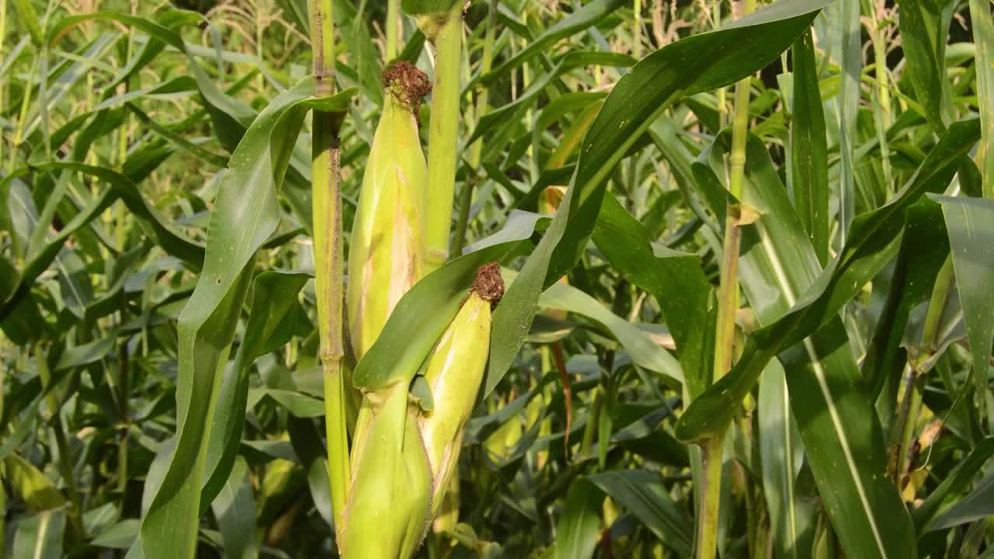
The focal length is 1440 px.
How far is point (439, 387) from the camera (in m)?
1.04
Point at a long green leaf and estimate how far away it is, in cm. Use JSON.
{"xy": [828, 286], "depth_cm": 114.6}
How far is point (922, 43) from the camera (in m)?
1.27
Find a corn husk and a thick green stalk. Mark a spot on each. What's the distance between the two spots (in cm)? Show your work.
Corn husk: at (387, 212), depth ≈ 103.9 cm
Thick green stalk: at (915, 368), depth ≈ 131.8 cm
Offset in the image plane ≈ 47.8 cm
Depth offset = 131.8 - 103.9 = 27.9 cm
Straight-line distance = √(offset in the image plane² + depth offset²) = √(47.8² + 27.9²) = 55.3 cm
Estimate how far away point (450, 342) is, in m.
1.05
